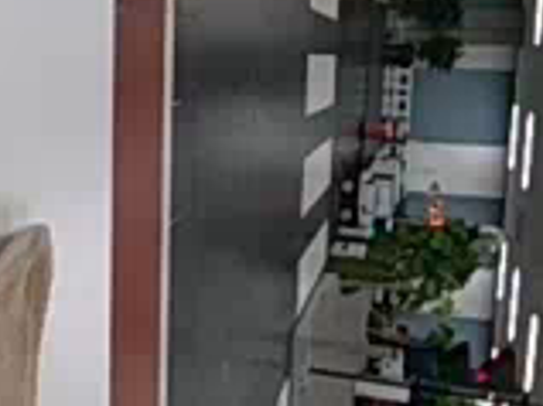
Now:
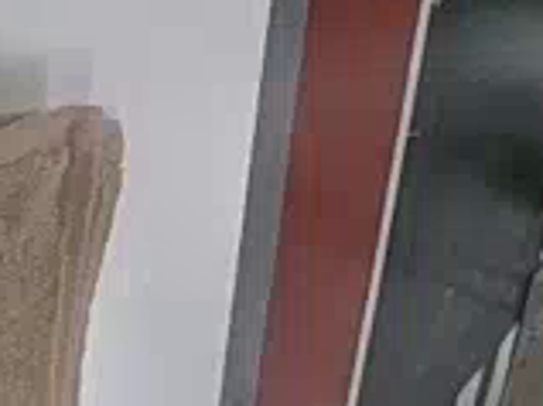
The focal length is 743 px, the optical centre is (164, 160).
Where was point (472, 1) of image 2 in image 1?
[204, 99]
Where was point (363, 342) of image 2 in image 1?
out of view
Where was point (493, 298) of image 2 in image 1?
[264, 361]
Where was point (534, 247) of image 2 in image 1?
[289, 307]
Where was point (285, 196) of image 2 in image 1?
hidden
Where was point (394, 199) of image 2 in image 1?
[167, 283]
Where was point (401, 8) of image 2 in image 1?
[147, 112]
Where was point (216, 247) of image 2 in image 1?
[98, 313]
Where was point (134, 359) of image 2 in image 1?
[61, 399]
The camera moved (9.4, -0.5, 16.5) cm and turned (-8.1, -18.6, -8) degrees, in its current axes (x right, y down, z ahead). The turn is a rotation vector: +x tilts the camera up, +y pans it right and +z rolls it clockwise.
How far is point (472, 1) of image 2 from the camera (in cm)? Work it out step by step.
In image 1: (204, 99)
Lens distortion: small
Without the rotation = (204, 99) rotated by (8.1, 18.6, 8) degrees = (480, 7)
Disparity in x = 480 - 472 = 8 px, too small to triangulate
Depth ≈ 325.1 cm
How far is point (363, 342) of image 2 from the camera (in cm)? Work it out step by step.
In image 1: out of view, so can't triangulate
Depth ≈ 327.9 cm
